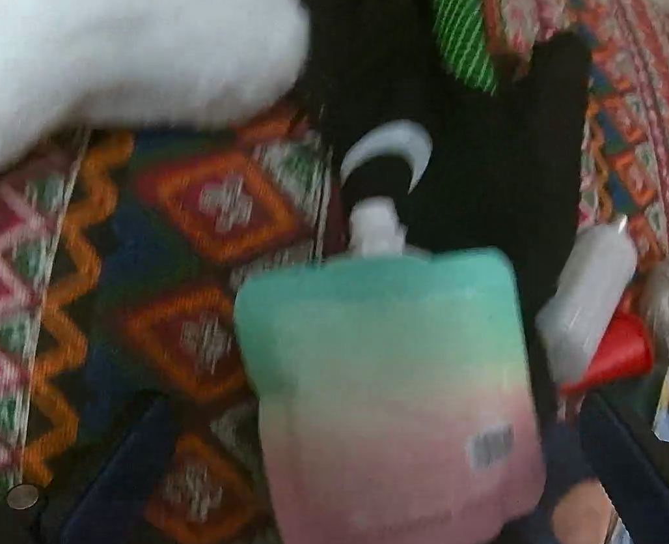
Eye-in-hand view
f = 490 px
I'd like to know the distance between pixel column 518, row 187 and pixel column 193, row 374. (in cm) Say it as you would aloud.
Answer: Eleven centimetres.
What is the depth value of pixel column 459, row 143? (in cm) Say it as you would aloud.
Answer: Thirteen centimetres.
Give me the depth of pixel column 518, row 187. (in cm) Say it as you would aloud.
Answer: Fourteen centimetres.
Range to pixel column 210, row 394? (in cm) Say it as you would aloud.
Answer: Twelve centimetres.
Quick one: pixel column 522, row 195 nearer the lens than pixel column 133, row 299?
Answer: No.
